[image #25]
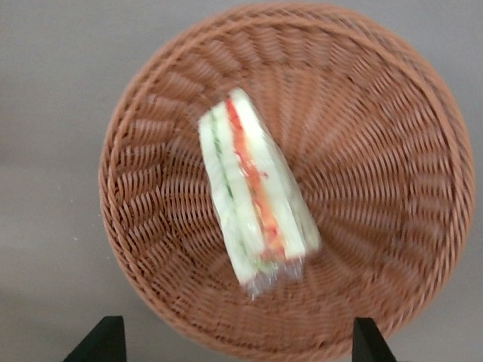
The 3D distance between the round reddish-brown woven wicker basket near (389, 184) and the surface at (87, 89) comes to 278 mm.
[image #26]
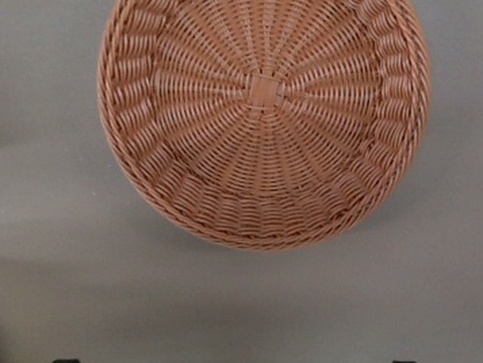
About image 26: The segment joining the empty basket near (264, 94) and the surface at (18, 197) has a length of 285 mm.
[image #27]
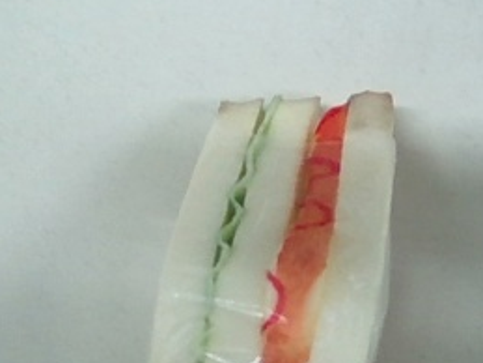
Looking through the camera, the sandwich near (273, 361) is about 141 mm away.
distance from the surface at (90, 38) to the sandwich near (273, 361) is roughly 116 mm
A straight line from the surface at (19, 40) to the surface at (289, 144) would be 87 mm long.
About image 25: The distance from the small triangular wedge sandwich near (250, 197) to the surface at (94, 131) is 184 mm.
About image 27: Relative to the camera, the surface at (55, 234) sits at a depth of 229 mm.
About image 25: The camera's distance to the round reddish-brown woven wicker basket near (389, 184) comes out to 328 mm.
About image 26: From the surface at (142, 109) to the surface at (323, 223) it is 204 mm.
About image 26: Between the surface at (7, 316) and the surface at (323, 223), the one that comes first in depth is the surface at (323, 223).
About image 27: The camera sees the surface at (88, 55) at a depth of 216 mm.
